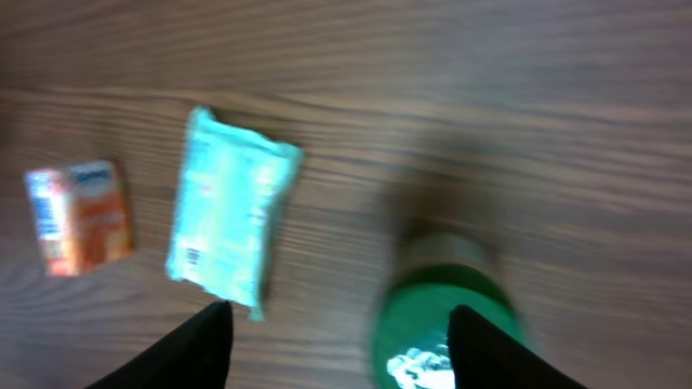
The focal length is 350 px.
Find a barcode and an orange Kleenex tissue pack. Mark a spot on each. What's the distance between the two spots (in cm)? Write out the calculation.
Barcode: pixel (47, 223), depth ~ 23.1 cm
Orange Kleenex tissue pack: pixel (76, 190), depth ~ 23.6 cm
Difference across the image ~ 2.7 cm
Depth difference = 23.6 - 23.1 = 0.5 cm
Distance = sqrt(difference across the image**2 + depth difference**2) = sqrt(2.7**2 + 0.5**2) = 2.7 cm
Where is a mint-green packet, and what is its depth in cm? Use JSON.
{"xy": [239, 171], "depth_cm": 22.0}
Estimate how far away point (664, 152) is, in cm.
17.7
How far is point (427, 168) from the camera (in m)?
0.21
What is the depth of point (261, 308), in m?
0.25
